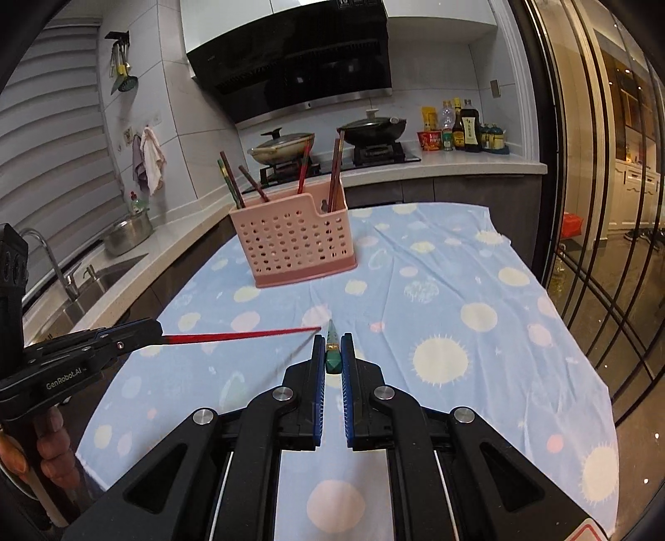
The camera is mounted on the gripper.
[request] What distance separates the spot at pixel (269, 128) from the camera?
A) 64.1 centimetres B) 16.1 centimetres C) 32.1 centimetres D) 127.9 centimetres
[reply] D
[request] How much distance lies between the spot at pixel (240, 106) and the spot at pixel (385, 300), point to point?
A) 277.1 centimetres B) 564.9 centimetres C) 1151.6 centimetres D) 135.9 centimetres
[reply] D
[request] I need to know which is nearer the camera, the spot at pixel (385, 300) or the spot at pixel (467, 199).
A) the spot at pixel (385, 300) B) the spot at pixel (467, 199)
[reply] A
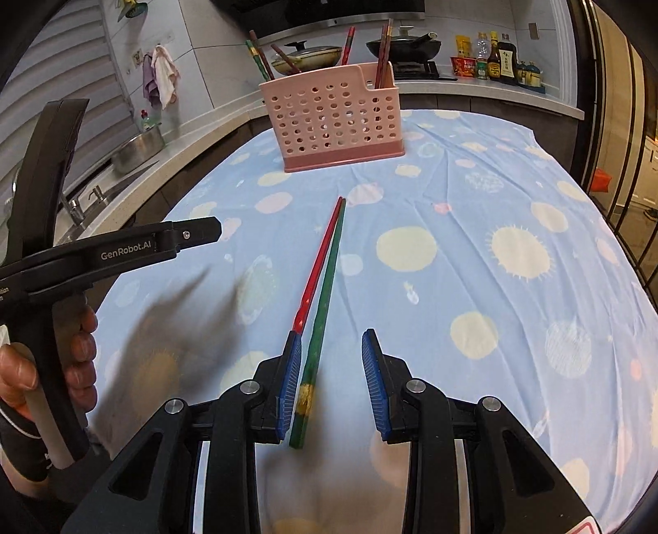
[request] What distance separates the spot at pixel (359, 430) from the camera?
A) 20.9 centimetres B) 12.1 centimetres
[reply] B
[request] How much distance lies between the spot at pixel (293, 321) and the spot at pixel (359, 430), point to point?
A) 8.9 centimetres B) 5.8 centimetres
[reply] A
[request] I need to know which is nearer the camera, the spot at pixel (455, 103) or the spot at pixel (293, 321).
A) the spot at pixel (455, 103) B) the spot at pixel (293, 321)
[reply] B
